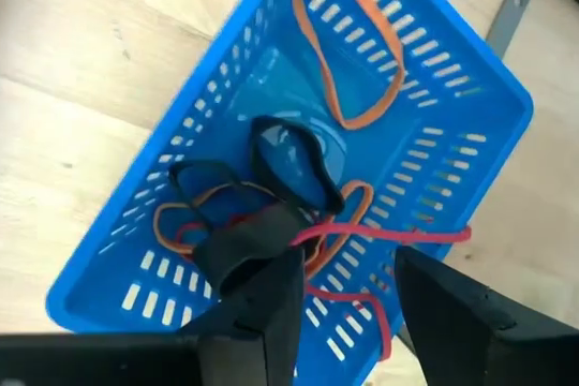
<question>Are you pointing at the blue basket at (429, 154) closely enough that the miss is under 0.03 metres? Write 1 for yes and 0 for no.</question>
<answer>0</answer>
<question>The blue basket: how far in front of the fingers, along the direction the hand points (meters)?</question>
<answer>0.072 metres.</answer>
